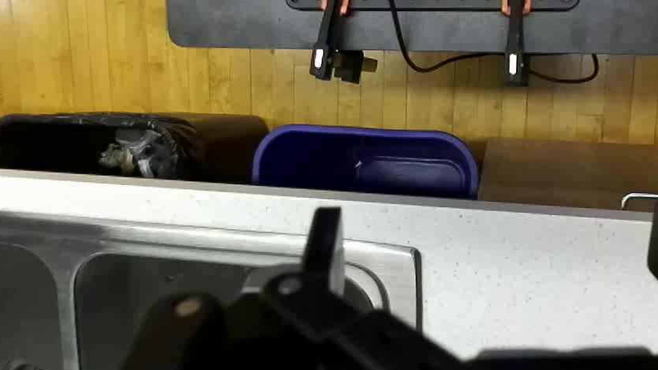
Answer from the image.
Prompt: How far off is the purple bin at pixel (369, 161) from whoever took this picture?
Response: 1.286 metres

Prompt: How far off is pixel (261, 193) from whoever took this picture?
Response: 0.610 metres

Prompt: How far off is pixel (590, 51) from whoever took this picture?
Response: 0.542 metres

Prompt: How far off is pixel (442, 259) from whoever took this picture?
Response: 0.560 metres

Prompt: How far off is pixel (318, 273) from whoever took this picture?
Response: 0.121 metres

Prompt: How far off is pixel (523, 247) from whoever took this picture?
Response: 0.534 metres

Prompt: I'd like to know the distance between the purple bin at pixel (369, 161) and pixel (547, 284).
Response: 0.774 metres

